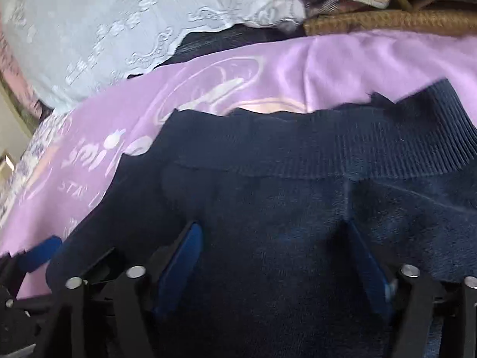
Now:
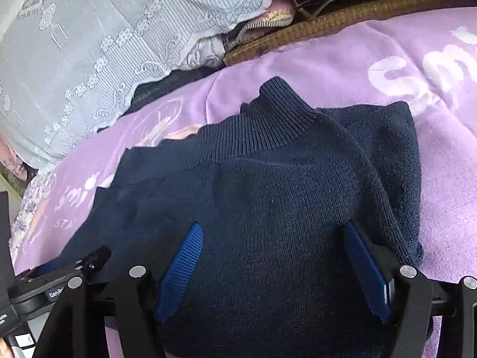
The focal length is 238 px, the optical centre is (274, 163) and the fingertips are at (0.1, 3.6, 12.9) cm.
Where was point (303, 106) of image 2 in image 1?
[473, 129]
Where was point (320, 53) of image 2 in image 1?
[456, 59]
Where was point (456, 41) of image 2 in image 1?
out of view
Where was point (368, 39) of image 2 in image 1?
out of view
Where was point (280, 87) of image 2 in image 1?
[450, 94]
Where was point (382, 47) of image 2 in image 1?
out of view
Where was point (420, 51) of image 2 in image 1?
out of view
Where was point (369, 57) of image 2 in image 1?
out of view
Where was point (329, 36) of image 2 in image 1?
[450, 40]
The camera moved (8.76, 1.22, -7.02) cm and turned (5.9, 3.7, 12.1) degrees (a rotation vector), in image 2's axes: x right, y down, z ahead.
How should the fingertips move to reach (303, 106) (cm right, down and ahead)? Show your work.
Match in image 1: (473, 129)
Lens distortion: too large to triangulate
Depth ≈ 18.8 cm
Right of the camera = (x - centre x) * depth / focal length = (303 - 274) * 18.8 / 238 = 2.3 cm
Down from the camera = (y - centre y) * depth / focal length = (106 - 163) * 18.8 / 238 = -4.5 cm
From the fingertips = (right, down, depth) - fingertips = (2.3, -4.5, 18.8) - (0.1, 3.6, 12.9) = (2.2, -8.1, 5.9) cm
If I closed now, would that point be between the fingertips? no
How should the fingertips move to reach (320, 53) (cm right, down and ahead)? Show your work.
Match in image 1: (456, 59)
Lens distortion: too large to triangulate
Depth ≈ 24.7 cm
Right of the camera ≈ 5.3 cm
Down from the camera ≈ -12.5 cm
From the fingertips = (right, down, depth) - fingertips = (5.3, -12.5, 24.7) - (0.1, 3.6, 12.9) = (5.2, -16.1, 11.8) cm
If I closed now, would that point be between the fingertips? no
